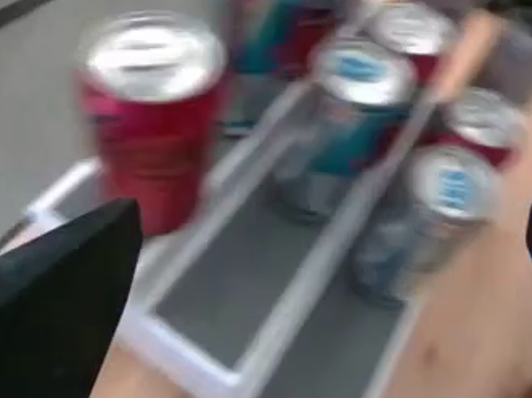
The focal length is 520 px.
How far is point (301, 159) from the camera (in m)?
0.33
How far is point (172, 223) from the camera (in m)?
0.30
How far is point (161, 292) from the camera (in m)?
0.32
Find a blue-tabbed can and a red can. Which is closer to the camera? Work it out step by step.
Blue-tabbed can: at (410, 241), depth ≈ 31.2 cm
Red can: at (482, 117), depth ≈ 35.0 cm
Compare the depths: 31.2 < 35.0
Answer: blue-tabbed can
